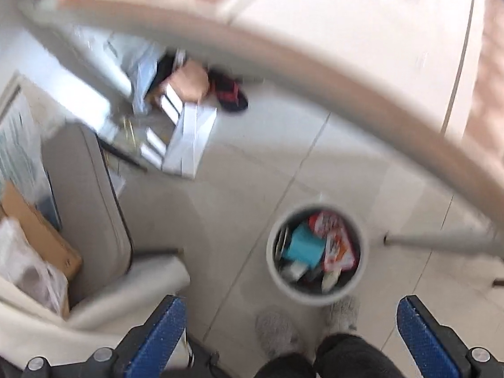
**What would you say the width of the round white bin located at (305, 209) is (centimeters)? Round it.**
The round white bin located at (305, 209): about 25 cm.

